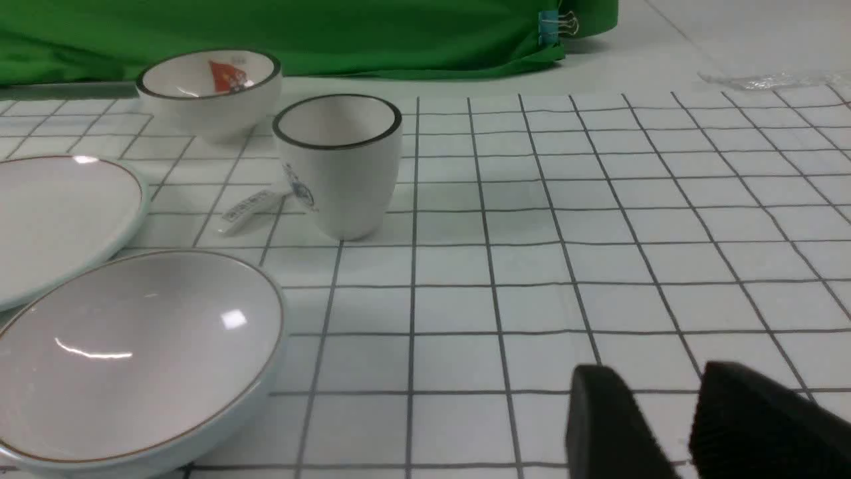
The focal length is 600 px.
### If the bowl at <199, 105> were shoved to the right across the picture, would it head toward the edge or the middle?
the middle

### Is the strip of image to the left of the plate at <72, 197> narrower than the strip to its right?
yes

